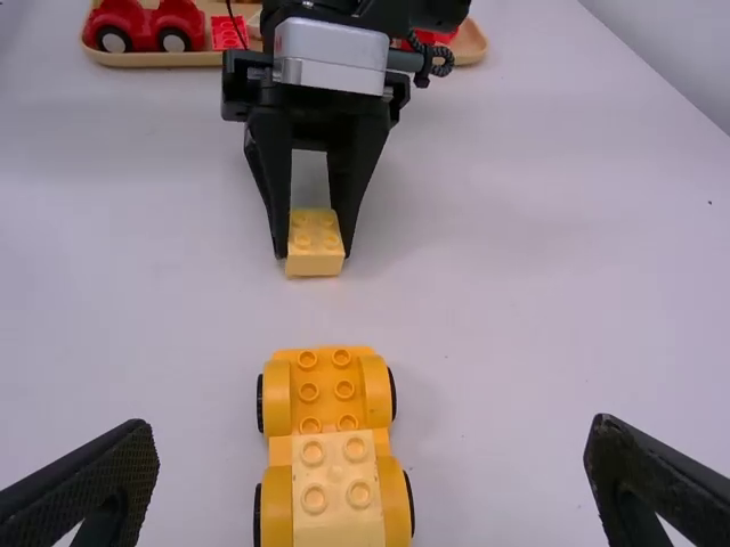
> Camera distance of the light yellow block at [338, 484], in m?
About 0.162 m
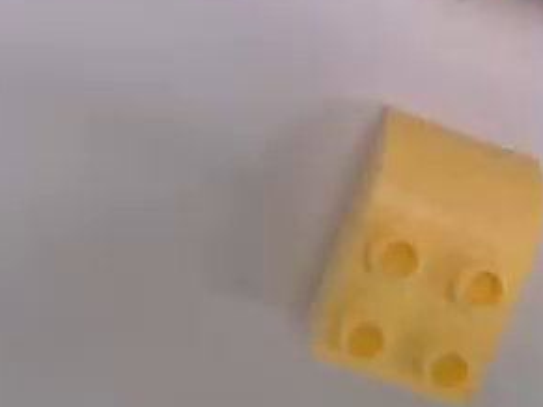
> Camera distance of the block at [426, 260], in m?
About 0.137 m
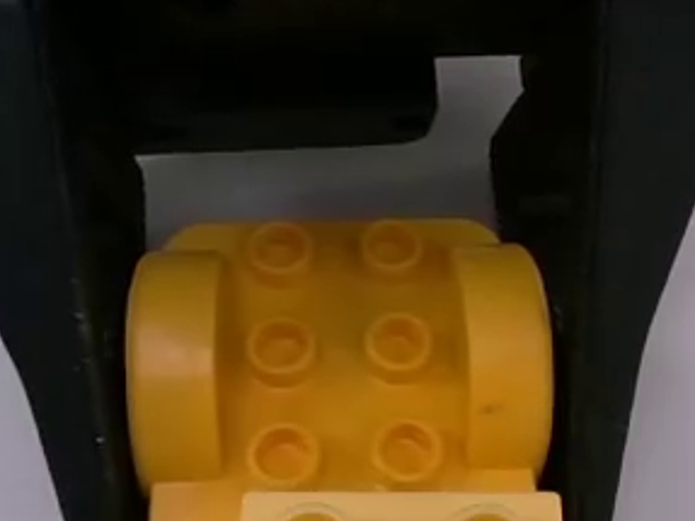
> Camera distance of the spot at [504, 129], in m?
About 0.160 m
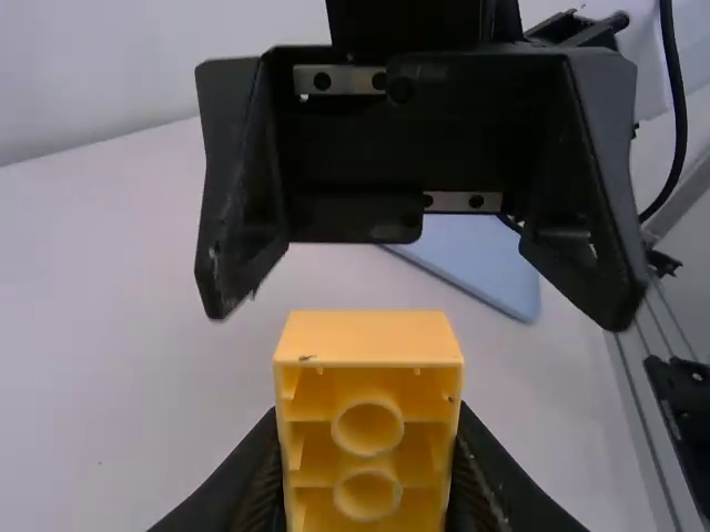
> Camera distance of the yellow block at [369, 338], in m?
About 0.082 m
